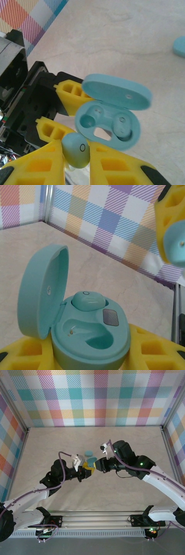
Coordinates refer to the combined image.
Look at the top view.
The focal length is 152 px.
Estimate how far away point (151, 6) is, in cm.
43.5
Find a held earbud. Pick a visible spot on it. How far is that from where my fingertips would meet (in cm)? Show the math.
Where the fingertips would meet: pixel (76, 150), depth ≈ 9.3 cm
Held earbud: pixel (77, 155), depth ≈ 8.2 cm
Ahead = object depth - fingertip depth = 8.2 - 9.3 = -1.1 cm
Right of the fingertips ≈ 0.0 cm
Down from the fingertips ≈ -0.1 cm
Total distance = sqrt(ahead^2 + right^2 + down^2) = sqrt((-1.1)^2 + 0.0^2 + (-0.1)^2) = 1.1 cm
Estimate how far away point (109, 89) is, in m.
0.111
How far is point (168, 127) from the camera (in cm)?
31.6
